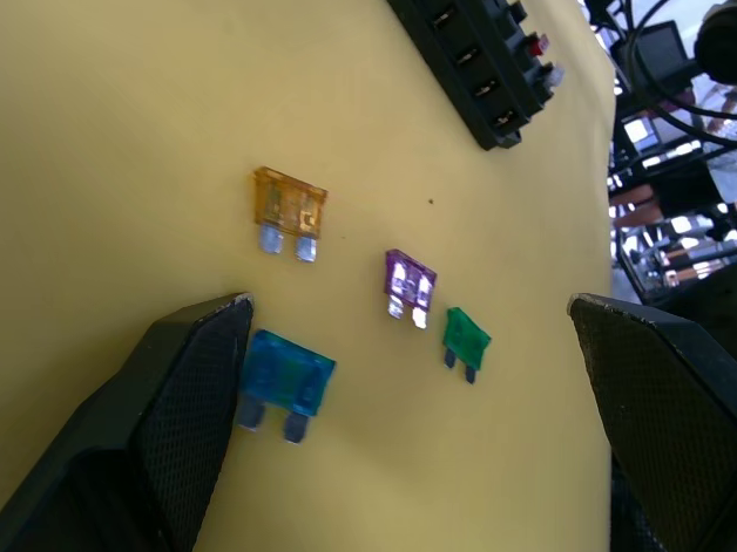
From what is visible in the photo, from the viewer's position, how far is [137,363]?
0.064 meters

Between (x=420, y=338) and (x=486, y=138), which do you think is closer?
(x=420, y=338)

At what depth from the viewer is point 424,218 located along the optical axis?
15.3 cm

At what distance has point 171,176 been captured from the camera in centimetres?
9.2

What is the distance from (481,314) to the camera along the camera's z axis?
163 millimetres

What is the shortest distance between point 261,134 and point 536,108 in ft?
0.431

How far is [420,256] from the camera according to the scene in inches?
5.75

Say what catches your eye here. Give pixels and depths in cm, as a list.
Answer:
- orange fuse [286,211]: 10.8 cm
- blue fuse [284,383]: 9.6 cm

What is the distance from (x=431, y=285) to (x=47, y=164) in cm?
10.0

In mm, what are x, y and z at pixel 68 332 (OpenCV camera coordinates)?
(-48, 9, 73)

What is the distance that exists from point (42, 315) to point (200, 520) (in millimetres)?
40

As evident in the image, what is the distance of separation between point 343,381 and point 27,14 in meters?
0.095

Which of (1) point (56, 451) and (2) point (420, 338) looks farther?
(2) point (420, 338)

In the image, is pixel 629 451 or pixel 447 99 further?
pixel 447 99

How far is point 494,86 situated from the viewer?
18.9cm

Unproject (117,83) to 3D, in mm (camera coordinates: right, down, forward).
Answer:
(-49, -38, 88)

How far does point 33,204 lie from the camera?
7.4 centimetres

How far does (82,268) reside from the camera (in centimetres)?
7.6
